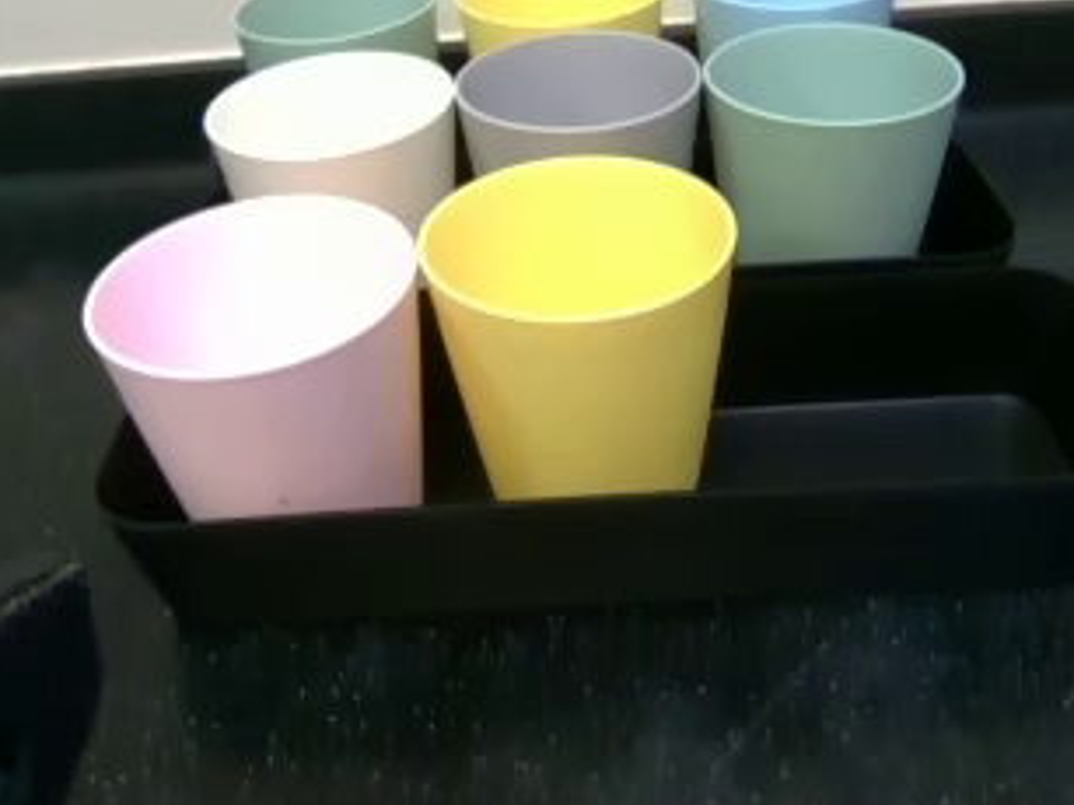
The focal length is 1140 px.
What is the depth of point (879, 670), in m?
0.27
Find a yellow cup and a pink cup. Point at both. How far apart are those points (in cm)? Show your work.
Yellow cup: at (578, 246), depth ≈ 30.8 cm
Pink cup: at (253, 316), depth ≈ 29.4 cm
Gap across the image ≈ 8.6 cm
Depth gap = 30.8 − 29.4 = 1.4 cm
Distance = √(gap across the image² + depth gap²) = √(8.6² + 1.4²) = 8.7 cm
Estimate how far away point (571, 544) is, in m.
0.27
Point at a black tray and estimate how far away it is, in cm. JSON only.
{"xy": [942, 439], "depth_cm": 33.5}
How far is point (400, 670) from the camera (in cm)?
28.2
